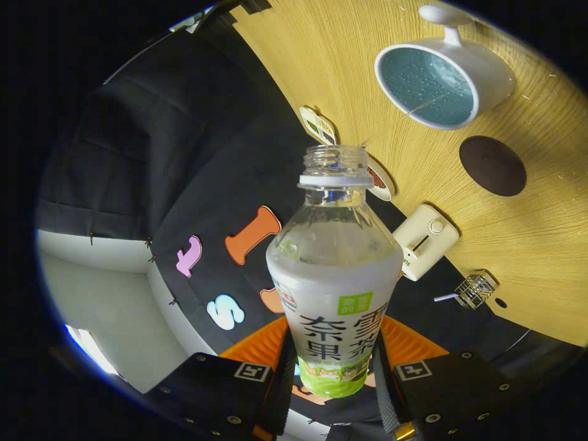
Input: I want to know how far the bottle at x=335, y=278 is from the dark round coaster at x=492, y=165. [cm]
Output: 24.0 centimeters
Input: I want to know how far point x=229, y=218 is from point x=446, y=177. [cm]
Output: 91.3 centimeters
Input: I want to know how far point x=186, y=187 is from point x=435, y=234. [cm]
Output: 135.7 centimeters
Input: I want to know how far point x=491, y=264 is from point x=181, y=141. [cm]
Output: 139.8 centimeters
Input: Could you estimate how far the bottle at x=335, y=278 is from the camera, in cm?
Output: 6.7 centimeters
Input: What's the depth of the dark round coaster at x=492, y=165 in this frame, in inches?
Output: 5.6 inches
